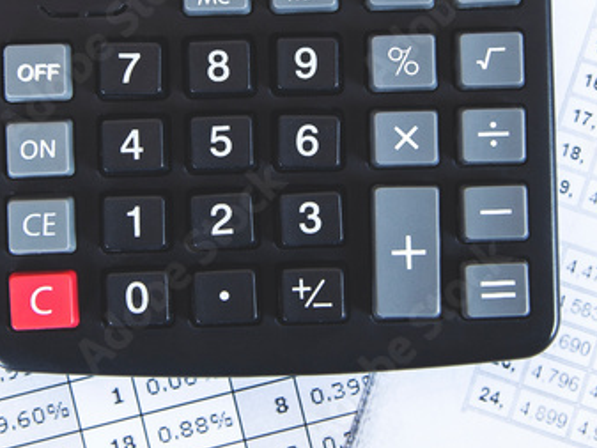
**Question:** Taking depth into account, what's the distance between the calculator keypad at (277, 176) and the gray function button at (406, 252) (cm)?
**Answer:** roughly 2.8 cm

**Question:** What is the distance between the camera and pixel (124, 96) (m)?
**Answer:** Depth: 0.283 m.

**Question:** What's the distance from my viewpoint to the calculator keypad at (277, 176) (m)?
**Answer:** The calculator keypad at (277, 176) sits about 0.283 m away.

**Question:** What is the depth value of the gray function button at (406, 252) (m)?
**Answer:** It's roughly 0.282 m from the lens.

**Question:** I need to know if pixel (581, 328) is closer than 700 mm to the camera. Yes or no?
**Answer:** yes

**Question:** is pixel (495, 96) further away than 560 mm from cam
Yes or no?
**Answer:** no

